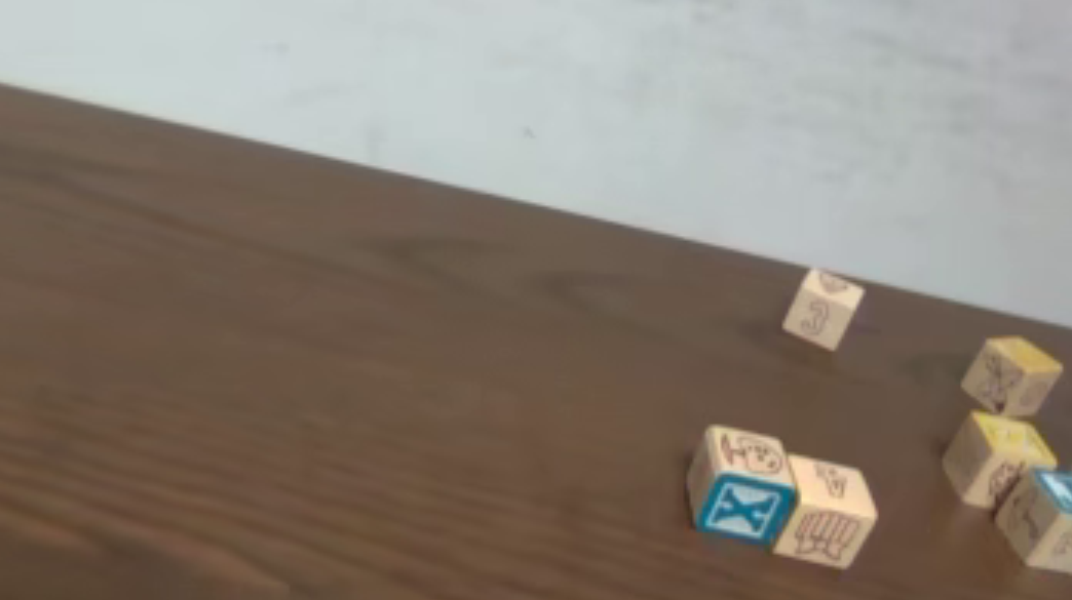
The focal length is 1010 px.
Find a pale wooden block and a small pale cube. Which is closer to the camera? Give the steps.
Pale wooden block: at (830, 527), depth: about 37.3 cm
Small pale cube: at (1015, 373), depth: about 50.4 cm
Comparison: 37.3 < 50.4
Closer: pale wooden block
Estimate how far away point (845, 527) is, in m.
0.372
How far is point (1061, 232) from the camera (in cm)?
60.1
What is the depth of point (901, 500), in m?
0.433
